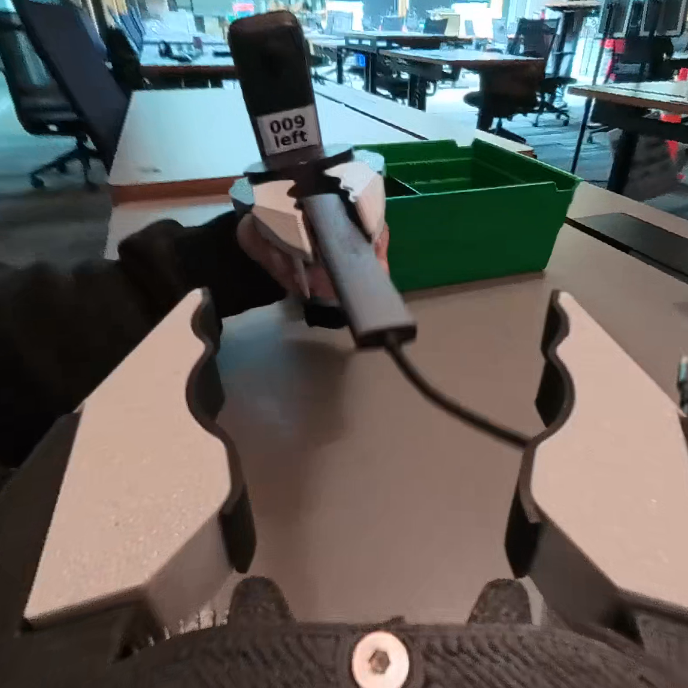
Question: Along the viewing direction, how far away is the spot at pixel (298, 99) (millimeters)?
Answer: 312 millimeters

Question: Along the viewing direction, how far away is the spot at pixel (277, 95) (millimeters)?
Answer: 307 millimeters

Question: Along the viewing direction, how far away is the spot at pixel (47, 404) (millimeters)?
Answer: 334 millimeters

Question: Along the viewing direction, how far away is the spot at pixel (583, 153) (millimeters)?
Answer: 4078 millimeters

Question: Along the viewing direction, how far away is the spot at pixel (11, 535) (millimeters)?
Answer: 71 millimeters

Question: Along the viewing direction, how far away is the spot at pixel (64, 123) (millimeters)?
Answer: 3042 millimeters

